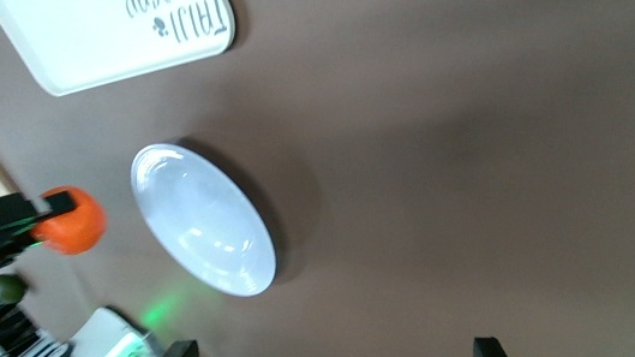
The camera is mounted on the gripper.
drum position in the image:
not found
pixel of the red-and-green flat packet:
not in view
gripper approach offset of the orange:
27.9 cm
